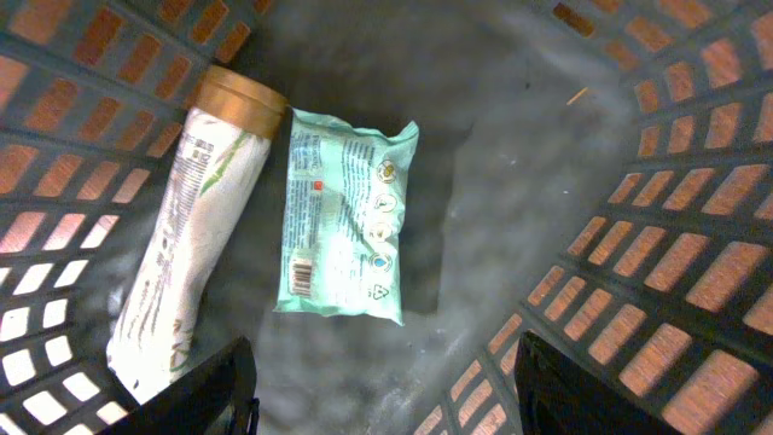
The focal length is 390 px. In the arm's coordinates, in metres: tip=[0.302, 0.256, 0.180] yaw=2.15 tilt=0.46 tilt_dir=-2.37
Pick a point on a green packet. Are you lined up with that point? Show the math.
Green packet: pixel (350, 162)
Spot straight below the gripper: (409, 270)
Error right in the picture ≈ -0.031 m
Error up in the picture ≈ 0.064 m
Picture right, in the arm's axes = (cos(yaw), sin(yaw)) = (cos(2.15), sin(2.15)) = (-0.547, 0.837)
Picture up, in the arm's axes = (-sin(yaw), cos(yaw)) = (-0.837, -0.547)
Move = error right × picture right + error up × picture up = -0.031 × (-0.547, 0.837) + 0.064 × (-0.837, -0.547) = (-0.037, -0.061) m
Goal = tip + move = (0.302, 0.256) + (-0.037, -0.061) = (0.265, 0.195) m
Length of the move = √((-0.037)² + (-0.061)²) = 0.071 m
Lined up (within 0.02 m)? 0.071 ≥ 0.02, so no
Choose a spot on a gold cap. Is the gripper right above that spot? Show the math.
Gold cap: pixel (234, 98)
Spot straight below the gripper: (409, 270)
Error right in the picture ≈ -0.092 m
Error up in the picture ≈ 0.096 m
Picture right, in the arm's axes = (cos(yaw), sin(yaw)) = (cos(2.15), sin(2.15)) = (-0.547, 0.837)
Picture up, in the arm's axes = (-sin(yaw), cos(yaw)) = (-0.837, -0.547)
Move = error right × picture right + error up × picture up = -0.092 × (-0.547, 0.837) + 0.096 × (-0.837, -0.547) = (-0.030, -0.130) m
Goal = tip + move = (0.302, 0.256) + (-0.030, -0.130) = (0.272, 0.126) m
Length of the move = √((-0.030)² + (-0.130)²) = 0.133 m
Lined up (within 0.02 m)? 0.133 ≥ 0.02, so no
